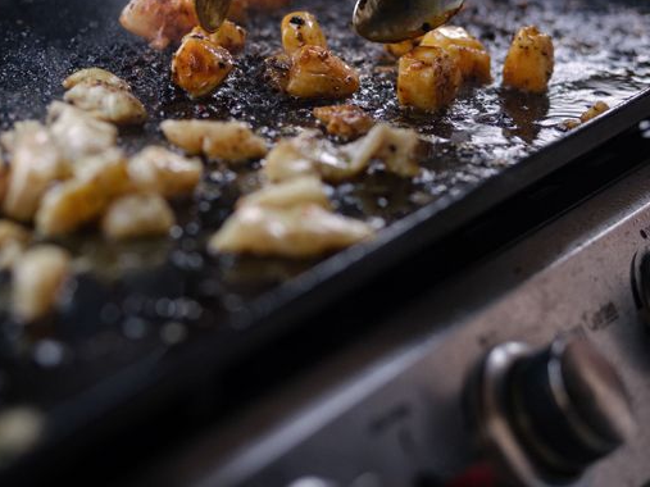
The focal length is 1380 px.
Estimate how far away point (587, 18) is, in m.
0.805
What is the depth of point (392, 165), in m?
0.601
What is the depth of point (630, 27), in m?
0.791
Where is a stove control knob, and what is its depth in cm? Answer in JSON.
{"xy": [549, 409], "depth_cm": 50.8}
